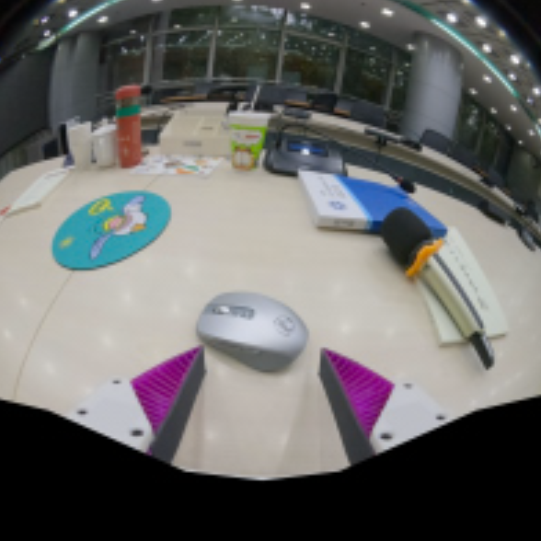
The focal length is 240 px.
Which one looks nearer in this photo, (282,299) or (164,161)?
(282,299)

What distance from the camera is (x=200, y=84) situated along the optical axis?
3.22 m

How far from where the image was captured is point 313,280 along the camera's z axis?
290 millimetres

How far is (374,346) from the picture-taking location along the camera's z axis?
0.23m

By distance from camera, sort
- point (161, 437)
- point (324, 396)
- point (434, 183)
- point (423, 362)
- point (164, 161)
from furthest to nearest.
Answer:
point (434, 183)
point (164, 161)
point (423, 362)
point (324, 396)
point (161, 437)

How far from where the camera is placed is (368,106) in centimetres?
243.4

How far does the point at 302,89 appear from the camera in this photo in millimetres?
3677

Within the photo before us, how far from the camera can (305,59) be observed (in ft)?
11.16

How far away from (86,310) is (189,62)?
17.568 ft

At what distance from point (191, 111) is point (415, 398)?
2.652 ft

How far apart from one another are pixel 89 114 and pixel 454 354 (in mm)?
5799

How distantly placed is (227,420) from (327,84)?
5.54 metres

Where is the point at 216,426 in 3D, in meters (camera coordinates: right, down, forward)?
(-0.041, 0.122, 0.156)

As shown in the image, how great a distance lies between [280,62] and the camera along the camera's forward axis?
343.3 centimetres

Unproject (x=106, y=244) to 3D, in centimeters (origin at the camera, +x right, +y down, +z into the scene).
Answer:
(-23.2, -3.5, 28.3)

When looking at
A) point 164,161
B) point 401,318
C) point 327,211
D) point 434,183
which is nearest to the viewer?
point 401,318

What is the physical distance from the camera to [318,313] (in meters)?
0.25

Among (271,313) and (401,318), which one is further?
(401,318)

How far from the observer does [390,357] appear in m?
0.22

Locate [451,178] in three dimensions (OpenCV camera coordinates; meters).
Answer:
(1.539, -0.756, 1.481)

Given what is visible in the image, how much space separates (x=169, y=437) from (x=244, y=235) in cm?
28.7

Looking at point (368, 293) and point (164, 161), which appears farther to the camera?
point (164, 161)

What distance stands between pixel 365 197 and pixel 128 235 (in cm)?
42.8
